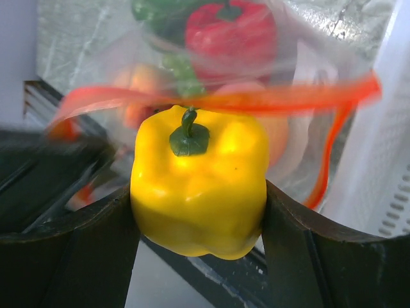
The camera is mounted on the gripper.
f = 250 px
distance camera to the yellow pepper at [199, 186] (cm): 10
camera depth of the spot at [135, 166] (cm): 12
larger camera distance the spot at [111, 70] or the spot at [224, 131]: spot at [111, 70]
true distance the spot at [224, 131] to the yellow pepper at [199, 186] (cm): 3
the spot at [56, 152] distance from viewpoint (cm): 12
